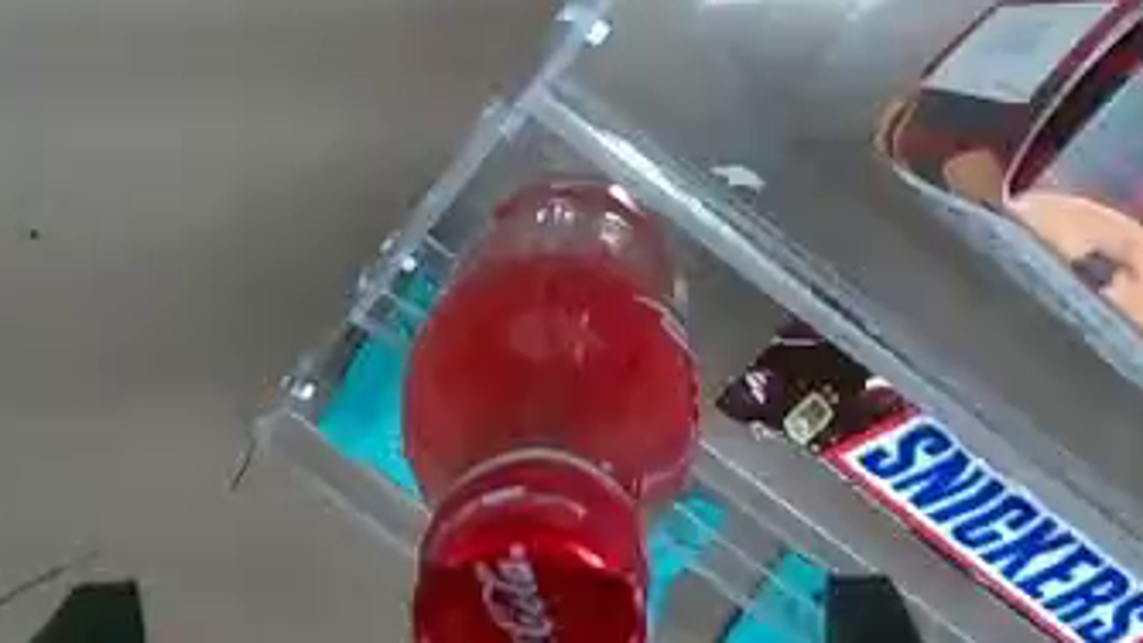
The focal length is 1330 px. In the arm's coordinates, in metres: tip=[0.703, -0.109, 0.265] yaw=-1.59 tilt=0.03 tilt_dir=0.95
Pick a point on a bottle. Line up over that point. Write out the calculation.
Bottle: at (552, 395)
Where the gripper would land: (496, 599)
Offset right in the image ≈ 0.005 m
Offset up in the image ≈ 0.013 m
Image right, in the arm's axes = (cos(yaw), sin(yaw)) = (cos(-1.59), sin(-1.59)) = (-0.019, -1.000)
Image up, in the arm's axes = (-sin(yaw), cos(yaw)) = (1.000, -0.019)
Move = offset right * image right + offset up * image up = 0.005 * (-0.019, -1.000) + 0.013 * (1.000, -0.019) = (0.013, -0.005) m
Goal = tip + move = (0.703, -0.109) + (0.013, -0.005) = (0.716, -0.114) m
Distance to move = sqrt(0.013^2 + (-0.005)^2) = 0.014 m
Lined up before the move (within 0.02 m)? 0.014 < 0.02, so yes
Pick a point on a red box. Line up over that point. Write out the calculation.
Red box: at (1137, 121)
Where the gripper would land: (496, 599)
Offset right in the image ≈ 0.082 m
Offset up in the image ≈ 0.055 m
Image right, in the arm's axes = (cos(yaw), sin(yaw)) = (cos(-1.59), sin(-1.59)) = (-0.019, -1.000)
Image up, in the arm's axes = (-sin(yaw), cos(yaw)) = (1.000, -0.019)
Move = offset right * image right + offset up * image up = 0.082 * (-0.019, -1.000) + 0.055 * (1.000, -0.019) = (0.053, -0.083) m
Goal = tip + move = (0.703, -0.109) + (0.053, -0.083) = (0.756, -0.192) m
Distance to move = sqrt(0.053^2 + (-0.083)^2) = 0.098 m
Lined up before the move (within 0.02 m)? 0.098 >= 0.02, so no
